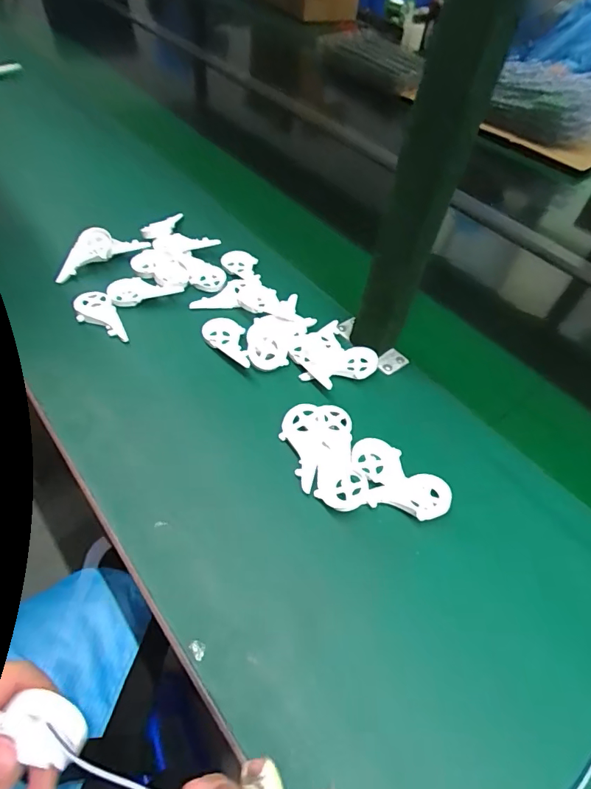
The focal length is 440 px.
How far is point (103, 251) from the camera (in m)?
0.592
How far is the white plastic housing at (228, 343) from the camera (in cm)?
54.5
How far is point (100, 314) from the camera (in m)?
0.539
